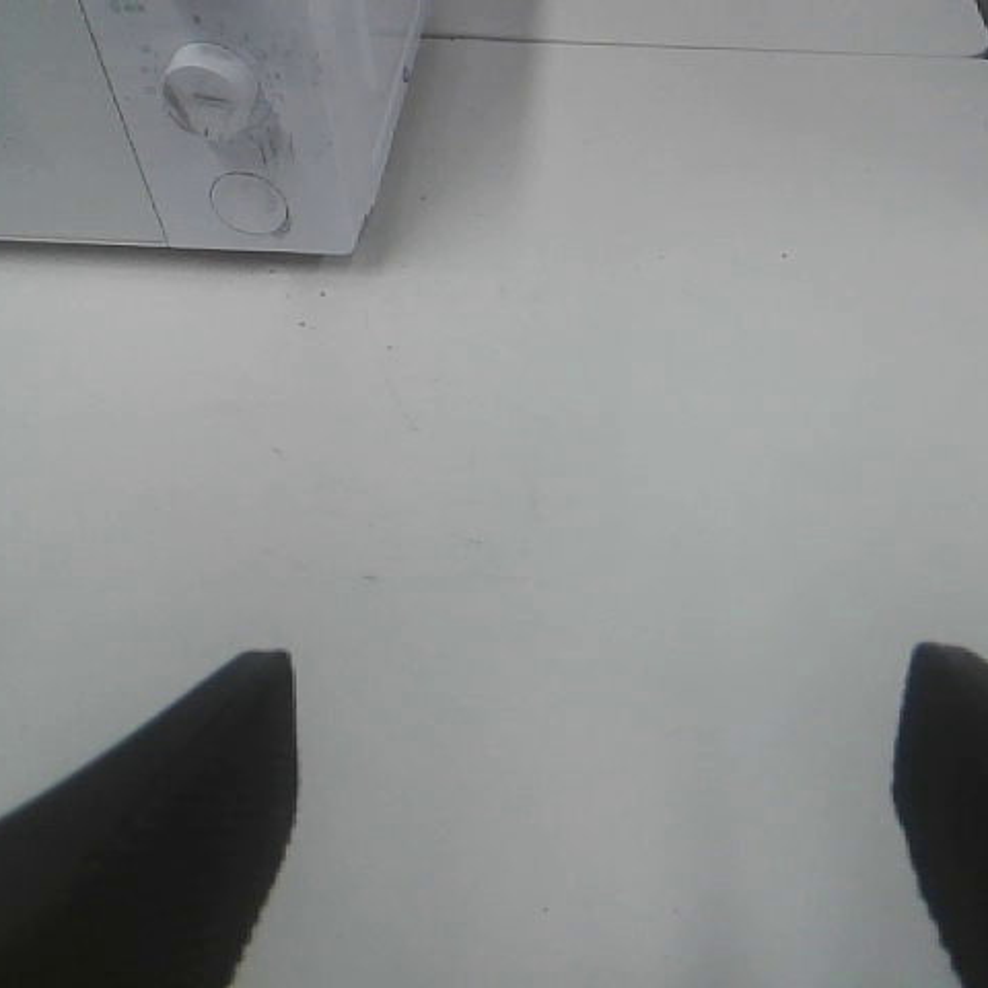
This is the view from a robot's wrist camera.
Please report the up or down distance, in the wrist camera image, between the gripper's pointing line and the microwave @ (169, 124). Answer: Up: 1.8 in.
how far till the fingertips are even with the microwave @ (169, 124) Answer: 15.2 in.
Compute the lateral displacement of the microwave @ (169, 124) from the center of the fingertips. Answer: Left: 7.2 in.
